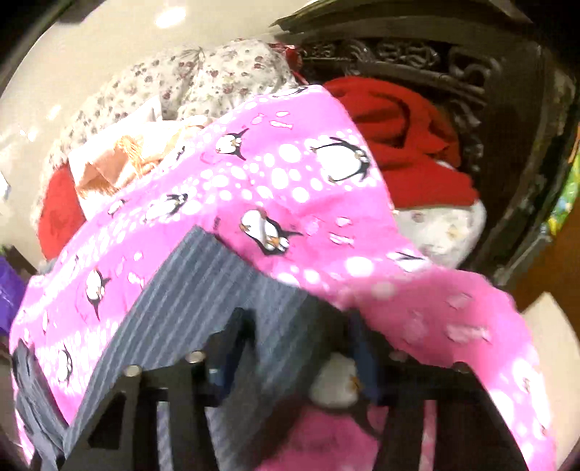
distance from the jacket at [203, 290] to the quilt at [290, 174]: 13 cm.
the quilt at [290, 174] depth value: 20 cm.
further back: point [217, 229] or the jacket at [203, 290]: Point [217, 229].
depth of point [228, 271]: 13 cm.
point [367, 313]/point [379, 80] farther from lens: Point [379, 80].
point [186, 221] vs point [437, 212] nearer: Point [186, 221].
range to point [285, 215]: 19 cm.
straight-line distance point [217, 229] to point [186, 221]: 3 cm.
